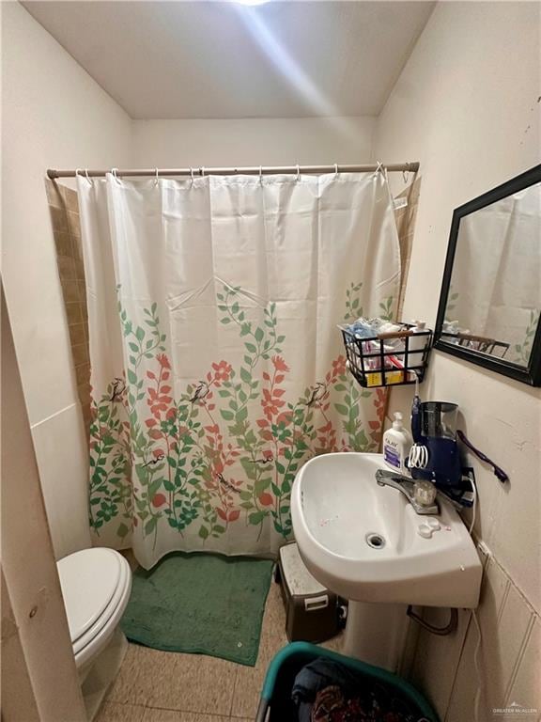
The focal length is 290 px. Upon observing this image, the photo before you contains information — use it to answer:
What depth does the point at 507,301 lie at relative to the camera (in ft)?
2.08

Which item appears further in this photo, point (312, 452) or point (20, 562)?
point (312, 452)

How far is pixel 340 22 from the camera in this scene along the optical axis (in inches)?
39.4

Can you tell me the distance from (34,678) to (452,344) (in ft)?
3.41

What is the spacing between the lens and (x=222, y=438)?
1354mm

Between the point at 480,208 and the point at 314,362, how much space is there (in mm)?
760

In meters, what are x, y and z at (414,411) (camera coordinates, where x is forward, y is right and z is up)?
(0.82, 0.41, -0.14)

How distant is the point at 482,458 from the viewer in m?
0.69

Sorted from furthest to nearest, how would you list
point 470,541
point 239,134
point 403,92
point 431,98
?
point 239,134 → point 403,92 → point 431,98 → point 470,541

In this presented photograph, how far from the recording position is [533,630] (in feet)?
1.77

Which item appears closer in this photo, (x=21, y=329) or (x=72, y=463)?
(x=21, y=329)

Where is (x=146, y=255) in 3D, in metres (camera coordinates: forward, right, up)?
(1.22, -0.52, 0.45)

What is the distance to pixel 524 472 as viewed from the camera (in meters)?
0.57

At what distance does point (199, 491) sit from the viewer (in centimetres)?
142

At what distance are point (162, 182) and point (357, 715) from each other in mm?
1855

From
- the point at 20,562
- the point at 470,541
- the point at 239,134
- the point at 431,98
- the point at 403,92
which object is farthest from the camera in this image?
the point at 239,134

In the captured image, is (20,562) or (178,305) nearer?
(20,562)

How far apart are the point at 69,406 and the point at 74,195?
0.92 m

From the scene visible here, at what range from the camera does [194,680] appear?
104 cm

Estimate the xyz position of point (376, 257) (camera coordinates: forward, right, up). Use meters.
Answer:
(1.19, 0.43, 0.42)

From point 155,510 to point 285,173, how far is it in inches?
63.3

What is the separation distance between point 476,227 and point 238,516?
1.48 meters

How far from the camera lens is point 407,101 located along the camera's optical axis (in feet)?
3.79
